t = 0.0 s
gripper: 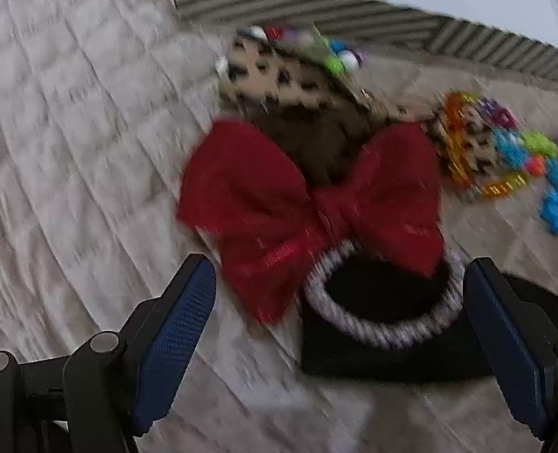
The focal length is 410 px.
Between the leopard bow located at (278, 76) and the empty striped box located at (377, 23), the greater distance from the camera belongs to the empty striped box.
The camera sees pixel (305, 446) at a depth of 0.167 m.
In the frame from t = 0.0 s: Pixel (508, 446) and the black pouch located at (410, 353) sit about 0.104 m from each other.
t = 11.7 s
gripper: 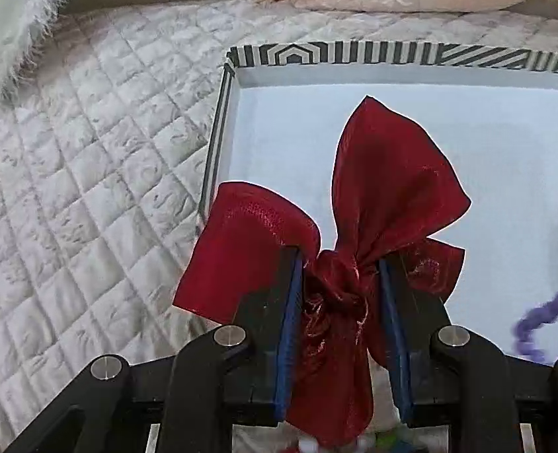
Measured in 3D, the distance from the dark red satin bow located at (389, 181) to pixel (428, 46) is 0.180 m.
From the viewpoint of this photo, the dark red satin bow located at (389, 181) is 0.116 m away.
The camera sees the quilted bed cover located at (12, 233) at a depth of 0.247 m.
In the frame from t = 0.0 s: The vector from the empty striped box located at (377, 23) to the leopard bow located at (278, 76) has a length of 0.078 m.
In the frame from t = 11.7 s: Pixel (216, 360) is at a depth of 0.078 m.
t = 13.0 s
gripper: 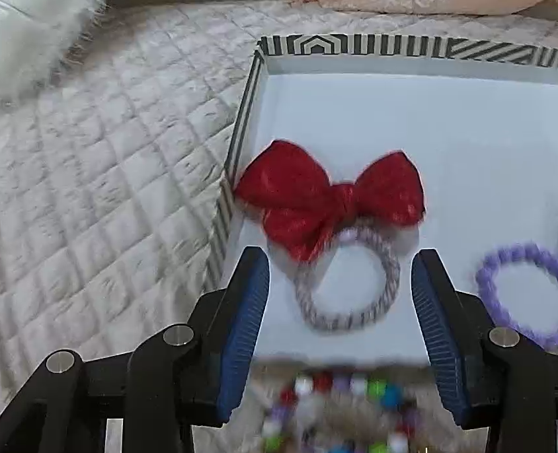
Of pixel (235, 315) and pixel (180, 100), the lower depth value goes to pixel (235, 315).
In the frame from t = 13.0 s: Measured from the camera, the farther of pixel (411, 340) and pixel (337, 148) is pixel (337, 148).
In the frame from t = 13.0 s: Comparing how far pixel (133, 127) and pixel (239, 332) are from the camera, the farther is pixel (133, 127).
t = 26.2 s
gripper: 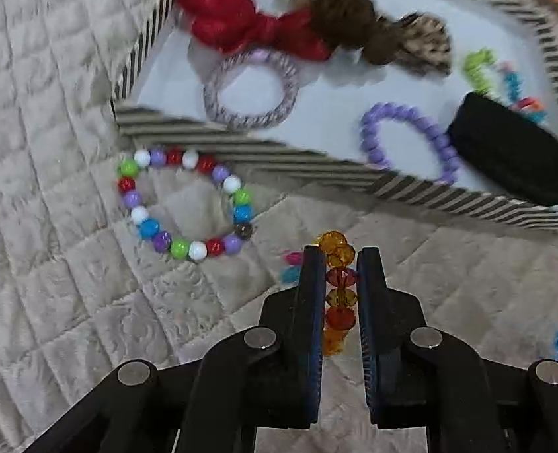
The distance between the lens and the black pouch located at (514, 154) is 0.237 m.
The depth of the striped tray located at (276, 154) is 0.205 m.
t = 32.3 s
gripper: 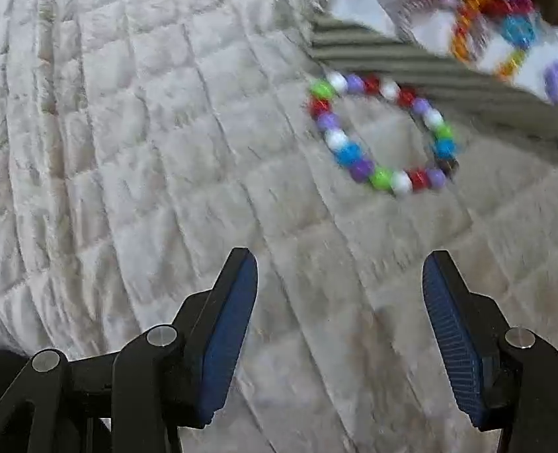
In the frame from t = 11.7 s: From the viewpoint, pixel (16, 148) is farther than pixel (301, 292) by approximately 0.175 m.
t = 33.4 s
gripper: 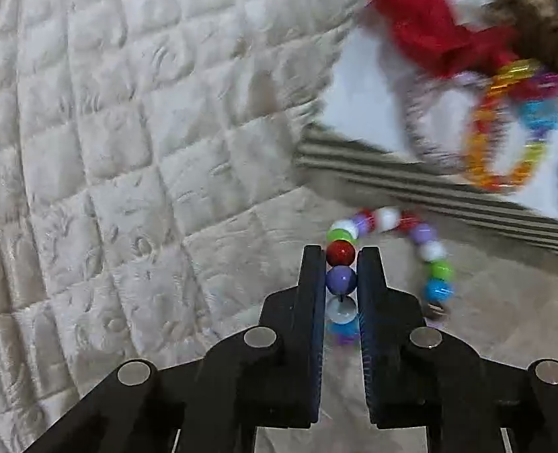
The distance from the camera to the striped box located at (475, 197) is 0.141 m.
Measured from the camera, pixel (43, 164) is 0.155 m away.
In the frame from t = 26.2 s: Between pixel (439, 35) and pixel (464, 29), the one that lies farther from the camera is pixel (464, 29).
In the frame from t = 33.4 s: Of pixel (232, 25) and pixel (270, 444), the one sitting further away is pixel (232, 25).
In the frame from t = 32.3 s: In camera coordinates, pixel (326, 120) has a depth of 0.181 m.
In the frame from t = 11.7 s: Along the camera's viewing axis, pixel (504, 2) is 0.291 m out.
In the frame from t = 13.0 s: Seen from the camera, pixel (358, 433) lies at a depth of 0.163 m.
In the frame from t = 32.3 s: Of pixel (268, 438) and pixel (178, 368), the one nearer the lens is pixel (178, 368).
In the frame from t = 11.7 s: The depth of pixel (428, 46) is 0.242 m.
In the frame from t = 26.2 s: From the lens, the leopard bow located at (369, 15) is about 0.228 m away.
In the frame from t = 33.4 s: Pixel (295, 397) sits 0.072 m from the camera.
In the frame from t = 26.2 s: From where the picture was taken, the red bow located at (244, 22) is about 0.222 m away.
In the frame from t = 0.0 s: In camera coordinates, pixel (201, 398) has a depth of 0.167 m.
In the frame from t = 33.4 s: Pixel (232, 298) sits 0.151 m from the camera.
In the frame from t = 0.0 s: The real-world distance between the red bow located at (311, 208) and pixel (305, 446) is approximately 0.109 m.
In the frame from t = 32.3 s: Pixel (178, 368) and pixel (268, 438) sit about 0.095 m from each other.
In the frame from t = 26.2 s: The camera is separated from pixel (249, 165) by 0.221 m.
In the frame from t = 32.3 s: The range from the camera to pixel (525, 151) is 0.187 m.
